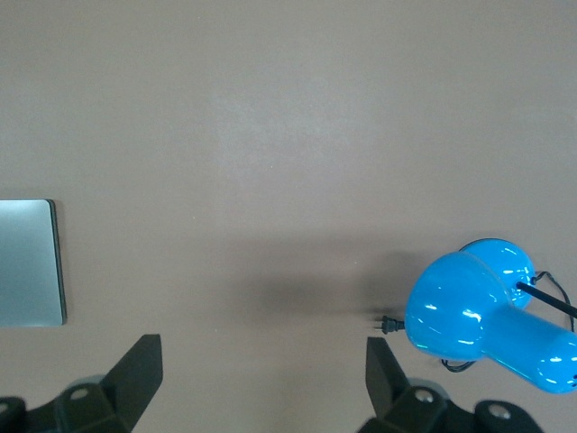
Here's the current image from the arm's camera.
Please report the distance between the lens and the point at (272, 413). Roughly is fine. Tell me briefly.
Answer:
Maybe 24 inches.
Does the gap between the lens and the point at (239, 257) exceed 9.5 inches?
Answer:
yes
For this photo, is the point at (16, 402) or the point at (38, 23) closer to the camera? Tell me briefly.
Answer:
The point at (16, 402) is closer to the camera.
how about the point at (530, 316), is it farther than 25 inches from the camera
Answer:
no
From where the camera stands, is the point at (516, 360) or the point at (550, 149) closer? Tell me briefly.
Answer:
The point at (516, 360) is nearer the lens.
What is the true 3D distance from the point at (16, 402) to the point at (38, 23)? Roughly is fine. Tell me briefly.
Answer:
It's about 24 inches.
